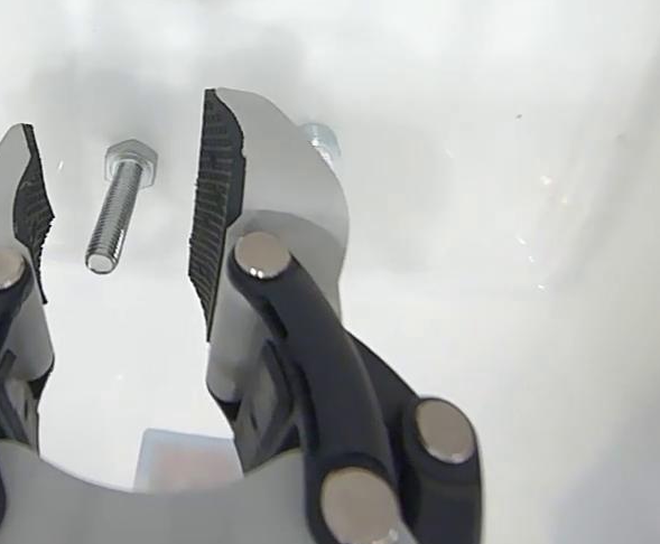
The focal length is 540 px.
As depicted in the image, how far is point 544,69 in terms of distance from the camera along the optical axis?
13.4 centimetres

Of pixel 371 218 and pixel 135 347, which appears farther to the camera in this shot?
pixel 135 347

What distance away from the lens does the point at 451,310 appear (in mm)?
191

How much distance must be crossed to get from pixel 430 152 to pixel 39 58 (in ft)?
0.341

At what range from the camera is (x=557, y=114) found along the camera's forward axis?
0.469 ft

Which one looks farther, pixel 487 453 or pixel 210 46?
pixel 487 453

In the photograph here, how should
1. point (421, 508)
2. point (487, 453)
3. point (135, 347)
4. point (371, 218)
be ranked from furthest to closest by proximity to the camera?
point (487, 453), point (135, 347), point (371, 218), point (421, 508)

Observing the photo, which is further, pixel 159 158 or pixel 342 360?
pixel 159 158

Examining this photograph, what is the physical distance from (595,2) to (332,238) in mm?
82

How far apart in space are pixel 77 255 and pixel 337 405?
12.1cm

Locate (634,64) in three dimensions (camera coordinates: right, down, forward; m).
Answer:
(0.069, -0.047, 0.136)

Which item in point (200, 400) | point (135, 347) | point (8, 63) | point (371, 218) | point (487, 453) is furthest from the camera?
point (487, 453)

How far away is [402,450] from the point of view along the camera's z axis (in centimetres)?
7.9

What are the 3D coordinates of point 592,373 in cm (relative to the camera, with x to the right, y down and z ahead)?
(8.3, 3.2, 21.6)

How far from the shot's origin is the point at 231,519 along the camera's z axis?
64 mm

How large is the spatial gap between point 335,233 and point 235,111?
1.24 inches

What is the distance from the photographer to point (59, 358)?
0.200 m

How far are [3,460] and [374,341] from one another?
0.486 feet

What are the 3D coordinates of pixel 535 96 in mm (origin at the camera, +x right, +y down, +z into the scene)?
(48, -41, 139)

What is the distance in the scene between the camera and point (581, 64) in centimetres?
13.4

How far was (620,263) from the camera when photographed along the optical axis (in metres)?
0.181

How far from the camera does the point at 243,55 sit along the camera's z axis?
4.80 inches

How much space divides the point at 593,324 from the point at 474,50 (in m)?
0.105
